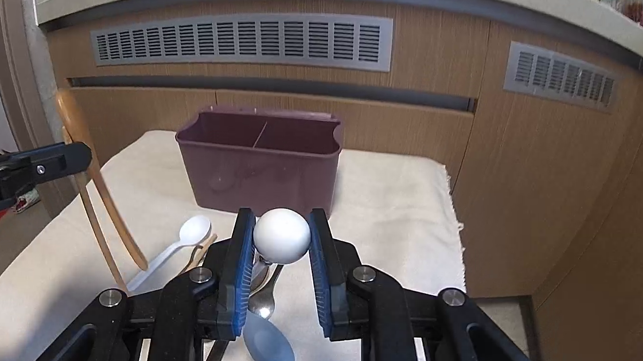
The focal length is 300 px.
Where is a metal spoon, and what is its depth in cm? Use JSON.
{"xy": [263, 303], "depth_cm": 25.9}
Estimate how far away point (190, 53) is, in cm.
49.6
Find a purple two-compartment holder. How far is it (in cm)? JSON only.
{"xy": [263, 169], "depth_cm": 32.4}
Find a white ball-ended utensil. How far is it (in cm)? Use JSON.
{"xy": [280, 236], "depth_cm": 10.4}
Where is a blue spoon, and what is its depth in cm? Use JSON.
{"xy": [270, 344], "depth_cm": 20.9}
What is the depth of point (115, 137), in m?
0.657
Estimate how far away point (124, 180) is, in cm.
44.0
